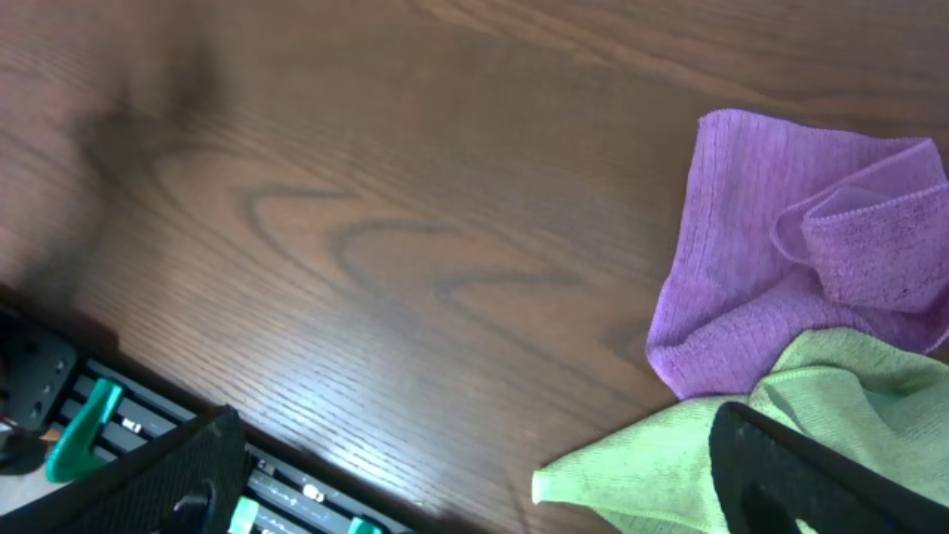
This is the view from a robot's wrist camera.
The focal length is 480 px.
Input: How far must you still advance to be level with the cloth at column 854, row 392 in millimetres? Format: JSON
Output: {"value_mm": 163}
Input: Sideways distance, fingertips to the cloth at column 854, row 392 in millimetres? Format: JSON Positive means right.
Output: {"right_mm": 235}
